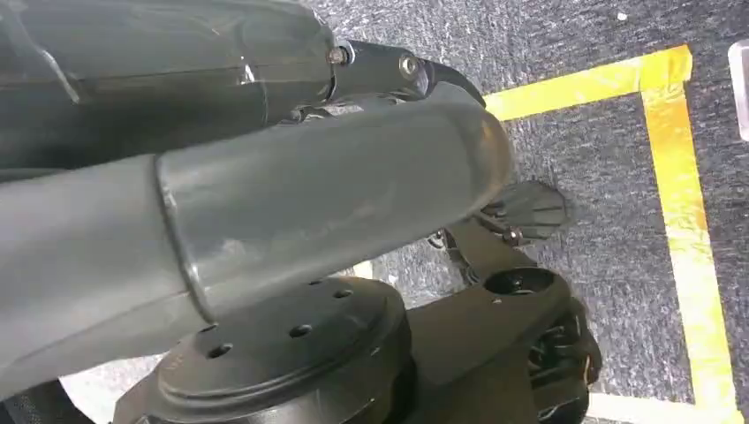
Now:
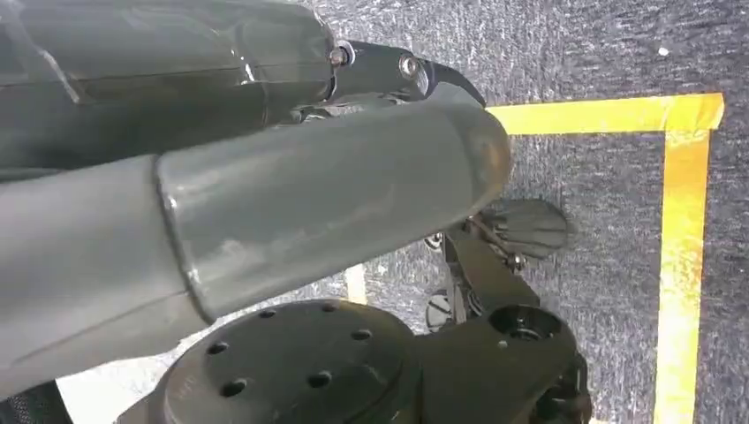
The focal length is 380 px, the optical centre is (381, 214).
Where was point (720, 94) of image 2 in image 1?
[685, 46]
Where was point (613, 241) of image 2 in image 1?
[613, 209]
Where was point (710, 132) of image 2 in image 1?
[684, 84]
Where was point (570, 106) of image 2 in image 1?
[543, 84]
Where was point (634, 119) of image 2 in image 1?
[608, 86]
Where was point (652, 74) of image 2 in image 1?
[616, 40]
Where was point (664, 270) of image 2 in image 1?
[670, 229]
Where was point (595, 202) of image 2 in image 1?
[587, 173]
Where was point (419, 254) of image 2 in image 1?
[427, 257]
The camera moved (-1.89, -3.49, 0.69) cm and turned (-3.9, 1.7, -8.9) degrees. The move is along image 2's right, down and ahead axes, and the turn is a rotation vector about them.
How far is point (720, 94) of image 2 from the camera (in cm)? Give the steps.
Same point in image 1: (685, 46)
Lens distortion: small
Without the rotation = (685, 46) rotated by (3.9, -1.7, 8.9) degrees = (699, 68)
Parallax in y = 68 - 94 = -26 px
Pixels from centre = 68 - 214 = -146 px
Depth = (focal length × move down - pixels from centre × move ahead) / parallax = (380 × (-3.49) - (-146) × 0.69) / (-26) = (-1326.2 - (-100.74)) / (-26) = -1225.46 / (-26) = 47.1 cm
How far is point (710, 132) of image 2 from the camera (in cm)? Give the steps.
Same point in image 1: (684, 84)
Lens distortion: small
Without the rotation = (684, 84) rotated by (3.9, -1.7, 8.9) degrees = (690, 106)
Parallax in y = 106 - 132 = -26 px
Pixels from centre = 106 - 214 = -108 px
Depth = (focal length × move down - pixels from centre × move ahead) / parallax = (380 × (-3.49) - (-108) × 0.69) / (-26) = (-1326.2 - (-74.52)) / (-26) = -1251.68 / (-26) = 48.1 cm
